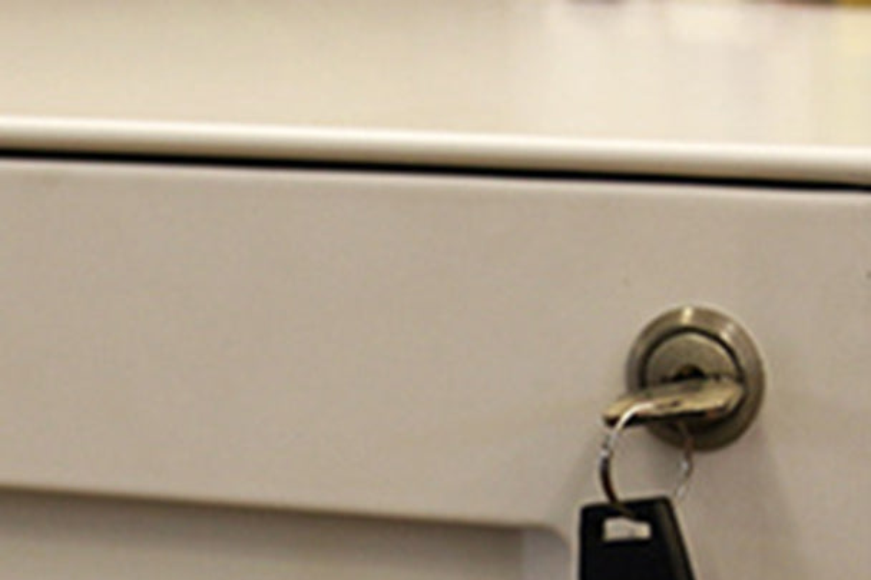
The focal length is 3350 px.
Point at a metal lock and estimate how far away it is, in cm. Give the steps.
Pixel: (692, 378)
Edge pixels: (605, 411), (758, 354)
Size in pixels = √((758 - 605)² + (411 - 354)²) = 163 px
Physical size ≈ 2.7 cm
Depth = focal length · physical size / size in pixels = 3350 · 2.7 / 163 = 55.5 cm
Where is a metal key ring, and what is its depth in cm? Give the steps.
Pixel: (613, 447)
Edge pixels: (598, 470), (692, 441)
Size in pixels = √((692 - 598)² + (470 - 441)²) = 98 px
Physical size ≈ 1.6 cm
Depth = focal length · physical size / size in pixels = 3350 · 1.6 / 98 = 54.7 cm
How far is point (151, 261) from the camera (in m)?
0.575
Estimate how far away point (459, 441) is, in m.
0.564
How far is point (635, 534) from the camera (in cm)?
55.5
